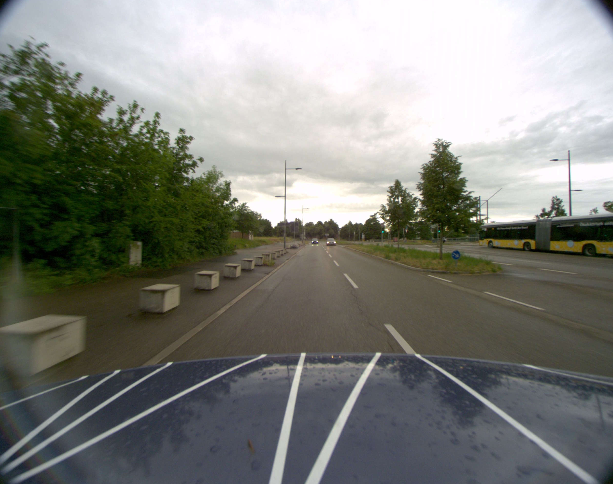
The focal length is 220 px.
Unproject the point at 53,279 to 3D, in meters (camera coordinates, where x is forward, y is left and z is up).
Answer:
(5.44, 6.28, -0.92)

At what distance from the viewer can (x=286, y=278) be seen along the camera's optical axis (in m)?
9.86

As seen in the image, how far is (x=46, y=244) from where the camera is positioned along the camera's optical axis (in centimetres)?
544

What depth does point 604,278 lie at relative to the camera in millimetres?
9443

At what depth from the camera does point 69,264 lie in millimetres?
6727

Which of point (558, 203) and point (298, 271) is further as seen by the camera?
point (558, 203)

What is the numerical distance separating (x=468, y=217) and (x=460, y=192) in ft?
4.61

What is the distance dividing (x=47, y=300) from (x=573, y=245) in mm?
32037

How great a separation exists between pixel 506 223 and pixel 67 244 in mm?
37204

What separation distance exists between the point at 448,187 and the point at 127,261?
50.9ft

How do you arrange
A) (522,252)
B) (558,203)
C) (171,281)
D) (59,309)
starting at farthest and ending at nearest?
(558,203) → (522,252) → (171,281) → (59,309)

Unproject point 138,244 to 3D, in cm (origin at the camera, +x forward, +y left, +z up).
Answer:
(999, 762, -11)

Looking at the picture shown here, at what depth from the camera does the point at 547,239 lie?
21.5m

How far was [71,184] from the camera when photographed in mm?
6657

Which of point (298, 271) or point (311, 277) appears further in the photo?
point (298, 271)

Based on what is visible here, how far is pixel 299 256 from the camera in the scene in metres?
21.0

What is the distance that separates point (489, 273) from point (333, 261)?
9.02 m

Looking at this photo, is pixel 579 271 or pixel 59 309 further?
pixel 579 271

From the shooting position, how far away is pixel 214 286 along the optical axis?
6.53 meters

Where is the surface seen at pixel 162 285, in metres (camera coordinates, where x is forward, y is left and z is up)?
(7.50, 4.89, -1.47)

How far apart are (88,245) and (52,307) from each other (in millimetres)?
2671

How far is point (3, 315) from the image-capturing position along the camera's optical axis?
4.44 metres

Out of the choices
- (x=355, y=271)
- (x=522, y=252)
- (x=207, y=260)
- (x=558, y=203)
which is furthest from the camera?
(x=558, y=203)
